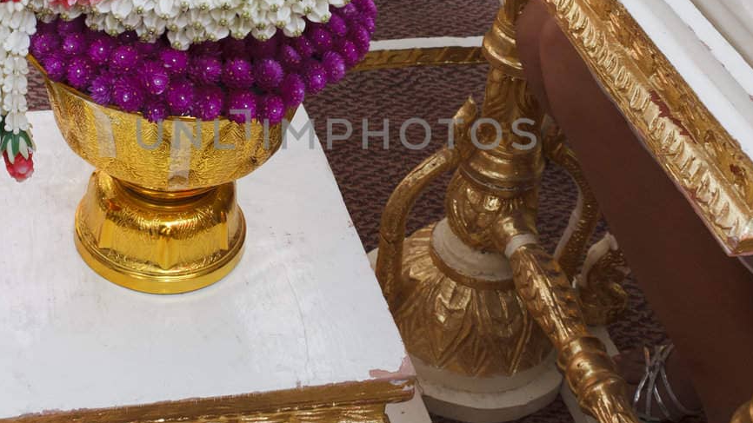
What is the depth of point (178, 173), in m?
0.926
